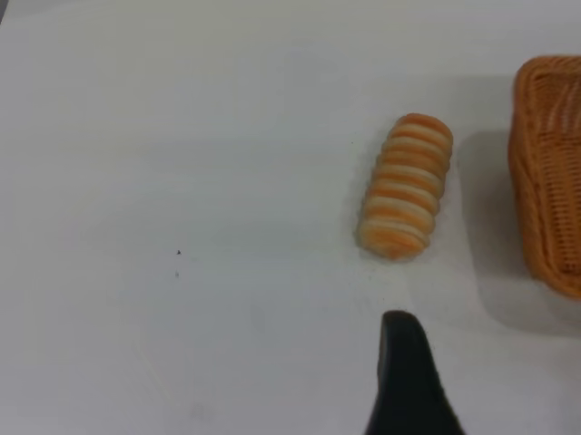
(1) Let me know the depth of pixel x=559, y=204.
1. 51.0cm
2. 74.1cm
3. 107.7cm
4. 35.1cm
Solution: 1
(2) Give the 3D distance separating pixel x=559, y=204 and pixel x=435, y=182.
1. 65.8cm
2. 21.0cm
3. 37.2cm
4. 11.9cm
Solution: 4
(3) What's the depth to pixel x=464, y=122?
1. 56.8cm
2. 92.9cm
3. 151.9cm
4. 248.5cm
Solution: 1
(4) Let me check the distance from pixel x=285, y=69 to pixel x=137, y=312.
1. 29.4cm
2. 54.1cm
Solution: 1
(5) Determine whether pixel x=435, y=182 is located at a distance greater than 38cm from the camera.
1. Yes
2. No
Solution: 1
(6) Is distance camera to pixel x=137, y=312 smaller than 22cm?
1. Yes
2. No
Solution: 2
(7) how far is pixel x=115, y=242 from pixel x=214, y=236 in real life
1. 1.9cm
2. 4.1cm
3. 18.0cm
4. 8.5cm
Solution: 4
